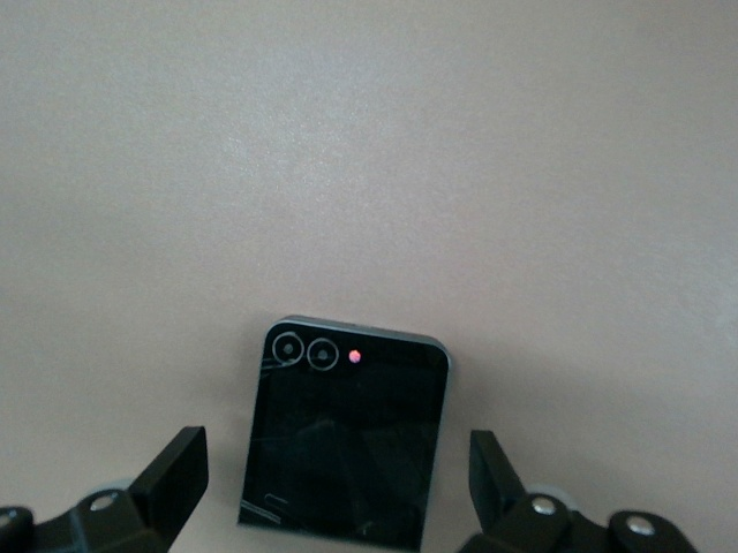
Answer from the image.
Q: distance camera the black flip phone at x=347, y=414
In mm, please. Just the number.
A: 168
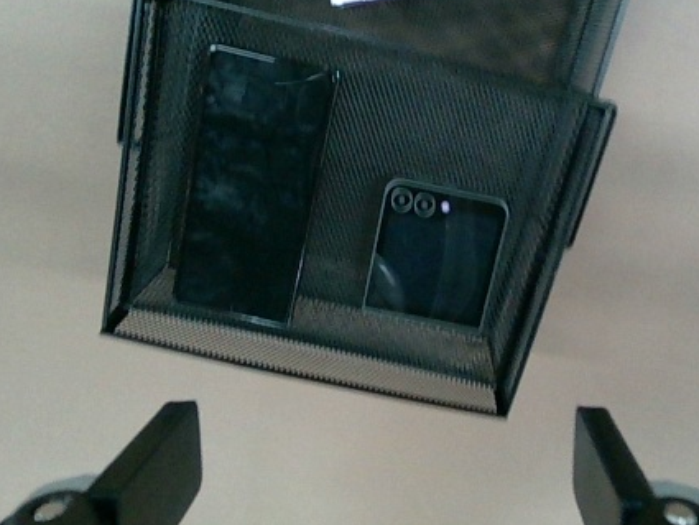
Q: distance camera the black flip phone at x=263, y=106
In mm, please. Just the number.
A: 340
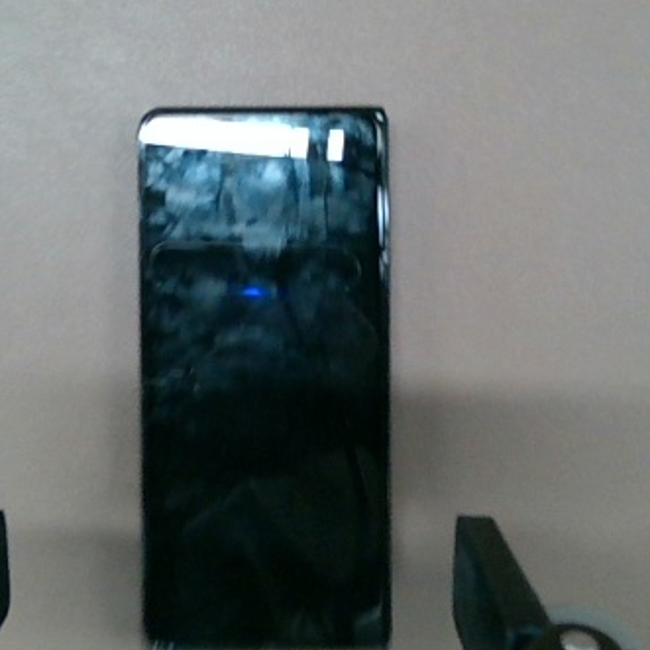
Q: distance camera the black flip phone at x=264, y=201
In mm, please. Just the number.
A: 215
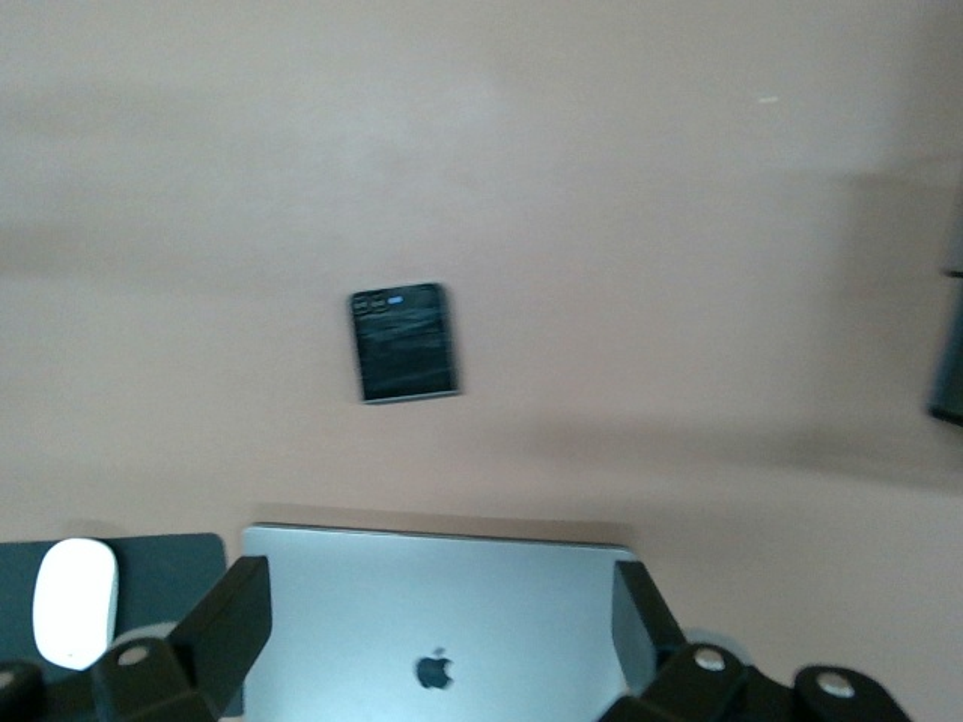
Q: distance camera the grey laptop at x=402, y=627
In mm, please. Just the number.
A: 460
